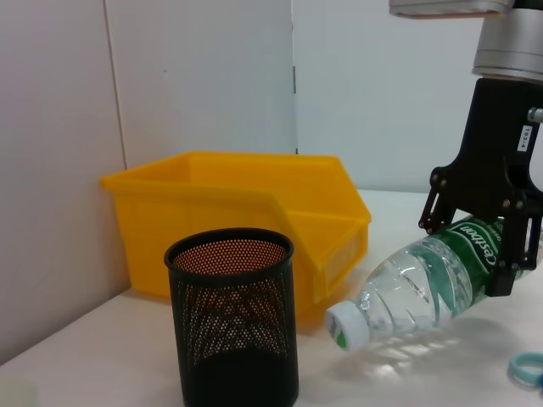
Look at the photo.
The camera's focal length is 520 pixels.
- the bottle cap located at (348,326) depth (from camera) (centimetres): 32
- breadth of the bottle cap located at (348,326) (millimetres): 25
